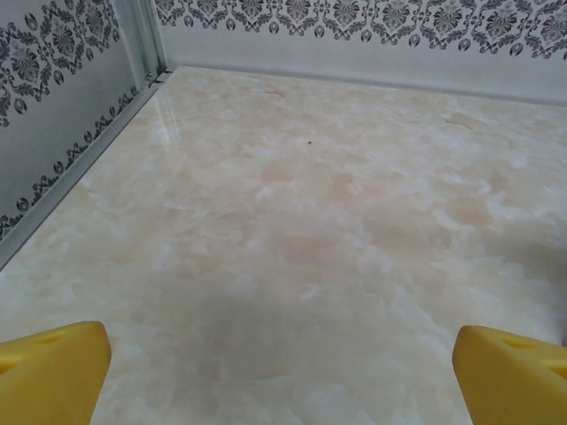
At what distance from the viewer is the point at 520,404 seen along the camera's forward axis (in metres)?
0.070

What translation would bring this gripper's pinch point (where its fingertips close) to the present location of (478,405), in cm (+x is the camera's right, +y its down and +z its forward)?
(4.8, 1.2, -1.0)

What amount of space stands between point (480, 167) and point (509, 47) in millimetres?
194

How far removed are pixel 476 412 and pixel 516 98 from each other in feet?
1.627

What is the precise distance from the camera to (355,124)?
0.385 meters

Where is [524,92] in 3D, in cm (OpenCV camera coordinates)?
(32.0, -16.0, 44.7)

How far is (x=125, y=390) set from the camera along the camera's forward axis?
0.670ft

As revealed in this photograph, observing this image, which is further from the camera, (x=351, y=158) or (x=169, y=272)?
(x=351, y=158)

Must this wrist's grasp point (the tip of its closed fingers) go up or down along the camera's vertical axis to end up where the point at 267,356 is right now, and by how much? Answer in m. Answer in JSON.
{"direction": "down", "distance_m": 0.054}

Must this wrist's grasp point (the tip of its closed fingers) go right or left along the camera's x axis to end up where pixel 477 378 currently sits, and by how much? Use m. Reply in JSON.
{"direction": "right", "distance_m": 0.048}

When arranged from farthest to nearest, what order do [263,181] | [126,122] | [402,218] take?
1. [126,122]
2. [263,181]
3. [402,218]

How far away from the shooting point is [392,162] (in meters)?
0.341

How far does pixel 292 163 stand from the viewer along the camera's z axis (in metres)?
0.341

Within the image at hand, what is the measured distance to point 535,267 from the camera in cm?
26.1

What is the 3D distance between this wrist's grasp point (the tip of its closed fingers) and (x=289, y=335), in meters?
0.140

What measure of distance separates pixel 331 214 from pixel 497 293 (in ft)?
0.440

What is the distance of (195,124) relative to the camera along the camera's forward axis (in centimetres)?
38.6

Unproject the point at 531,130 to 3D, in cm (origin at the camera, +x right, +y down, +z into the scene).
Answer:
(27.8, -9.3, 37.8)

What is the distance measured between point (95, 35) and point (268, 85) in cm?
21.8

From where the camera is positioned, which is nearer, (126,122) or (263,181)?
(263,181)

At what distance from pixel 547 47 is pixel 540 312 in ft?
1.134

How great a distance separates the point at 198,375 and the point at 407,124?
327 millimetres

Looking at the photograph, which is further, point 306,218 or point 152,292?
point 306,218

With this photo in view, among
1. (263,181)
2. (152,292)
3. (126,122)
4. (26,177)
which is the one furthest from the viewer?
(126,122)

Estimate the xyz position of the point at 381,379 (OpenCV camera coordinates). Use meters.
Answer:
(0.062, 0.099, 0.208)

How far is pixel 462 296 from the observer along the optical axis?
24.5 centimetres

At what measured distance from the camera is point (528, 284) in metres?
0.251
